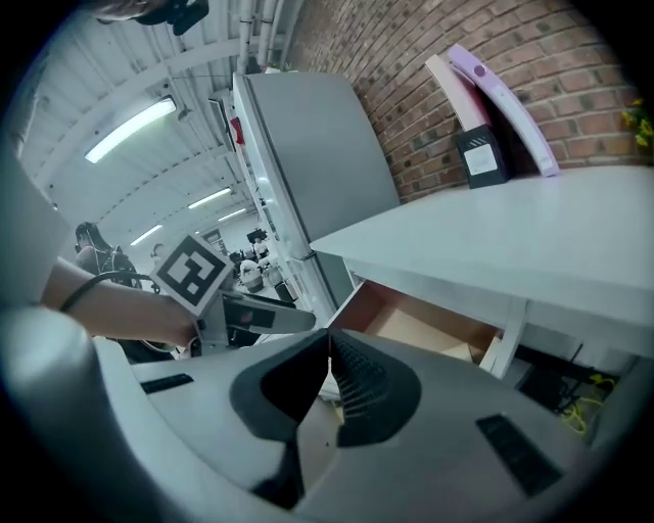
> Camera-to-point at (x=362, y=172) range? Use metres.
About 0.602 meters.
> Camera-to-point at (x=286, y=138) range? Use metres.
About 0.470 meters.
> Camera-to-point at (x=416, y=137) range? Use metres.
About 0.516 meters.
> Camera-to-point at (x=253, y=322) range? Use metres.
About 0.154 meters.
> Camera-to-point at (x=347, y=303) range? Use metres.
About 0.352 meters.
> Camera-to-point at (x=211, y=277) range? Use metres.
About 0.127 meters.
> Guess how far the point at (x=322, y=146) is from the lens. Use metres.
About 0.524 meters.
